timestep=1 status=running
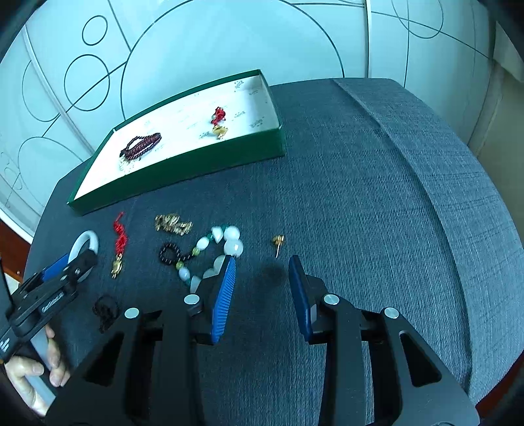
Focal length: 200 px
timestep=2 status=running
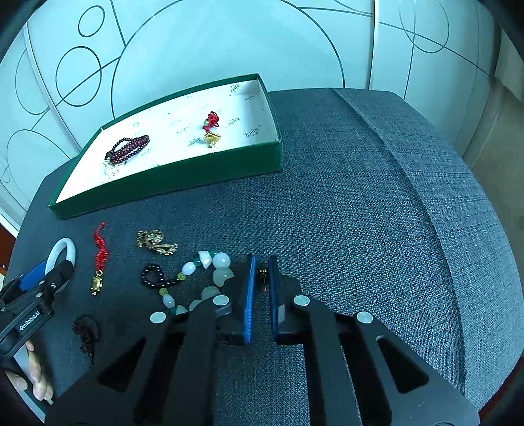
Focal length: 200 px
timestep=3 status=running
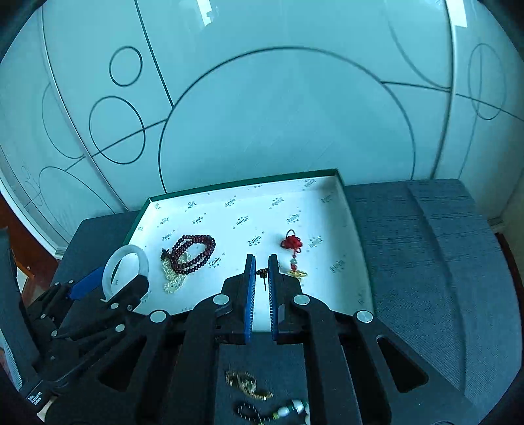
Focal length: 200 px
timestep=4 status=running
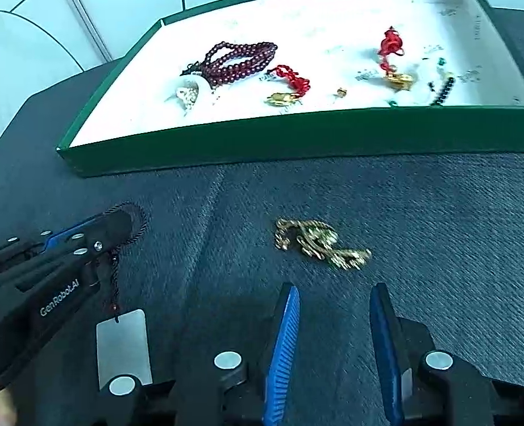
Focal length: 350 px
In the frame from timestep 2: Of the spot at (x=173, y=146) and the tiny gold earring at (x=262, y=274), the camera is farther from the spot at (x=173, y=146).
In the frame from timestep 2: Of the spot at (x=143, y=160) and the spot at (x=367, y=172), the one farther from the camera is the spot at (x=143, y=160).
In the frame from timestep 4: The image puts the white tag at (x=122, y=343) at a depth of seventeen centimetres.
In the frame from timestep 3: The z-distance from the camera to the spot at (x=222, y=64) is twenty-one centimetres.
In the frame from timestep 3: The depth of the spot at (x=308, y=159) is thirty-one centimetres.
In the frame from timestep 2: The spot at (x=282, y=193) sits seventeen centimetres from the camera.
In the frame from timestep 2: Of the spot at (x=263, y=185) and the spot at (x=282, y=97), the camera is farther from the spot at (x=282, y=97).
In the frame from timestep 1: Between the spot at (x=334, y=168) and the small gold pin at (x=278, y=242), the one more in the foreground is the small gold pin at (x=278, y=242).
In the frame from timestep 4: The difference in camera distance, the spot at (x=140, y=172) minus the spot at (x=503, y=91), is seven centimetres.
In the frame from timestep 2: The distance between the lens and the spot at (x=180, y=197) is eighteen centimetres.
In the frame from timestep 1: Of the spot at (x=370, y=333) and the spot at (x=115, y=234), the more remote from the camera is the spot at (x=115, y=234).
